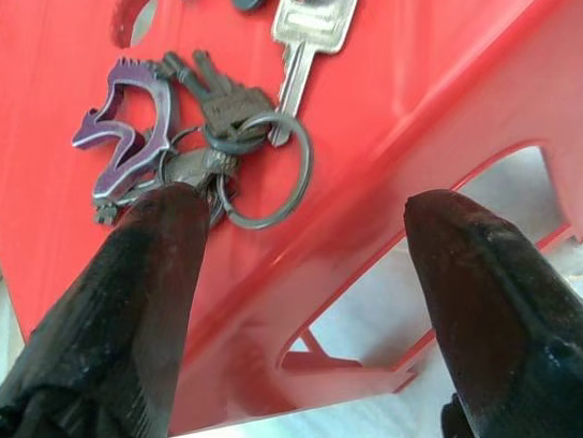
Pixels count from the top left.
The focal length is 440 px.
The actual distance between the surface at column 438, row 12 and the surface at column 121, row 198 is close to 5 inches.
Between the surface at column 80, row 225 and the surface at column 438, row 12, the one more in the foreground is the surface at column 438, row 12.
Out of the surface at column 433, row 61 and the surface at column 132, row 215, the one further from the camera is the surface at column 433, row 61.
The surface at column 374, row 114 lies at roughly 5 inches from the camera.
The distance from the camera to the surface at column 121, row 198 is 6 inches.
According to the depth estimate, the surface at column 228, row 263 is 5 inches from the camera.
